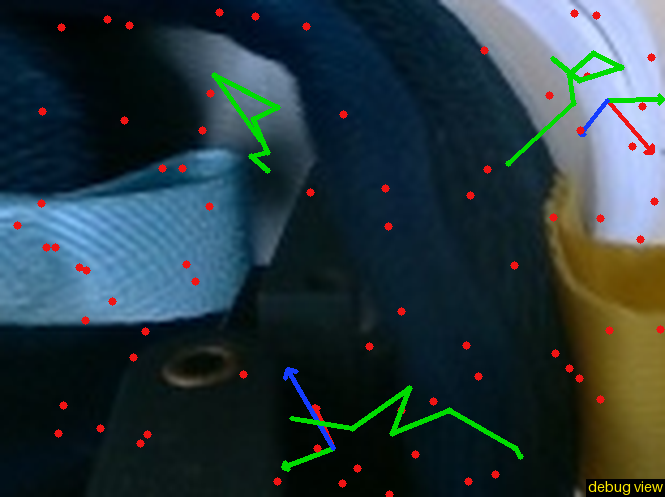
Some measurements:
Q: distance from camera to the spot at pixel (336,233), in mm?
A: 89 millimetres from the camera.
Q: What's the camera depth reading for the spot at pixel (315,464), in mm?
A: It's roughly 81 millimetres from the lens.
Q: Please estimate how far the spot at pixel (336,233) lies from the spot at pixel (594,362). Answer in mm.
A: My estimate is 27 millimetres.
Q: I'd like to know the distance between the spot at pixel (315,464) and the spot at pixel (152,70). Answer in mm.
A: That's roughly 80 millimetres.
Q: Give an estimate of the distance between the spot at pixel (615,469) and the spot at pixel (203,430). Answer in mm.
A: Around 34 millimetres.
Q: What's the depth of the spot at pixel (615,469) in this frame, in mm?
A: 77 millimetres from the camera.
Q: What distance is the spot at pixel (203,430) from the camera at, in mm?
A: Looks like 69 millimetres.
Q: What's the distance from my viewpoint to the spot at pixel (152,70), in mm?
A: 142 millimetres or so.
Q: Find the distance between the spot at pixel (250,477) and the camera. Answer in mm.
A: The camera is 64 millimetres from the spot at pixel (250,477).
